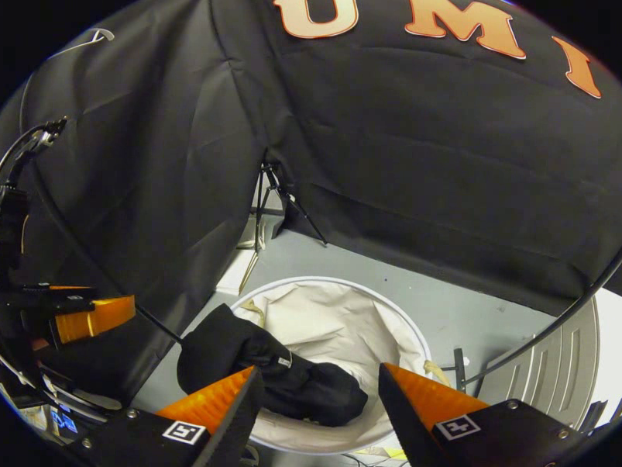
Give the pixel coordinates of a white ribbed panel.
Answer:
[552, 361]

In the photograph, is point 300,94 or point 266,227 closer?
point 300,94

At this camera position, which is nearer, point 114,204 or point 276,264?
point 114,204

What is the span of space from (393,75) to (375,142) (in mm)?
287

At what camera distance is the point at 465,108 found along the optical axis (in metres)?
0.554

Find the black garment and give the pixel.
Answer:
(261, 360)

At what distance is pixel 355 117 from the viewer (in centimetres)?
77.5

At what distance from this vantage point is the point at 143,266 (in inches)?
35.41

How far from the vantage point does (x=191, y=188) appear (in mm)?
960

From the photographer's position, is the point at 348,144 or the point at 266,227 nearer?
the point at 348,144

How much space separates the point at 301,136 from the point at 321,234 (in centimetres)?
47.4

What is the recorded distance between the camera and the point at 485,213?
68.9 centimetres

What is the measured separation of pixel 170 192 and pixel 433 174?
3.303ft

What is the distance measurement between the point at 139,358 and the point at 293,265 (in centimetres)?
88.7

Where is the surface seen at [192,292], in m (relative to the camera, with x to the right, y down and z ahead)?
(-0.577, 0.313, 1.075)

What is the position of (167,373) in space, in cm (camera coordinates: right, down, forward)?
(-66.7, 70.1, 82.3)

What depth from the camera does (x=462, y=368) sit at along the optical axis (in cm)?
62.4

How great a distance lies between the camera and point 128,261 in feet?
2.738

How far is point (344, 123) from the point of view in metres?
0.813
